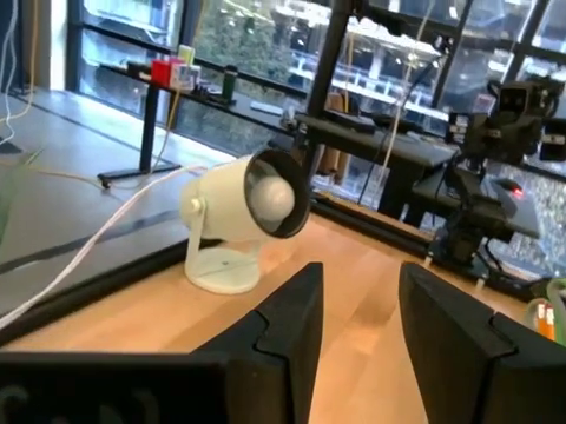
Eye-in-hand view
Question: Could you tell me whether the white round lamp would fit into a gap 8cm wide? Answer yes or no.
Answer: no

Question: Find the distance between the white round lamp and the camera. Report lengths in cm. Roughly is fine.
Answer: 43

